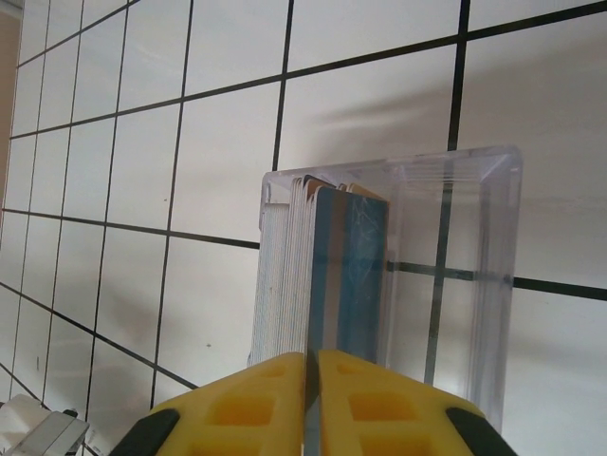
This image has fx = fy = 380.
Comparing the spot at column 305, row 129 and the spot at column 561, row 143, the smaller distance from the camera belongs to the spot at column 561, row 143.
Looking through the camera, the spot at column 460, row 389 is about 15.1 cm away.
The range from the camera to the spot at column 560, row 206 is 13.4 cm.
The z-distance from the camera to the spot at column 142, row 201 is 30.3 cm.
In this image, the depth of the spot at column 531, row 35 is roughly 14.3 cm.
